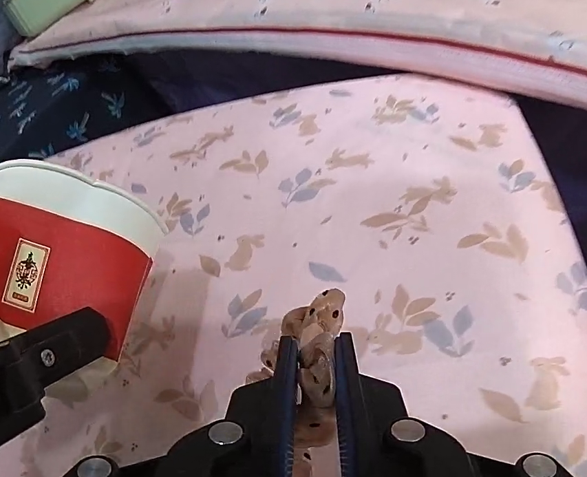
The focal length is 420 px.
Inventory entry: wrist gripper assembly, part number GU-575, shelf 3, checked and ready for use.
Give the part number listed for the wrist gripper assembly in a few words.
GU-575
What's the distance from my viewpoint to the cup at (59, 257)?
approx. 14.5 cm
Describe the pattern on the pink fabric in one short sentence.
It has scattered leafy sprigs in tan and blue-grey.
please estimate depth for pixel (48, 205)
approx. 14.8 cm
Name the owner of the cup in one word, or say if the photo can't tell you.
Unknown
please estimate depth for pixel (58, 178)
approx. 15.1 cm
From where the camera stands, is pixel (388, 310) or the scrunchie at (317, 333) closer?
the scrunchie at (317, 333)
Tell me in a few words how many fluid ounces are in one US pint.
16 US fluid ounces
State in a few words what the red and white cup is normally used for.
Holding drinks or food
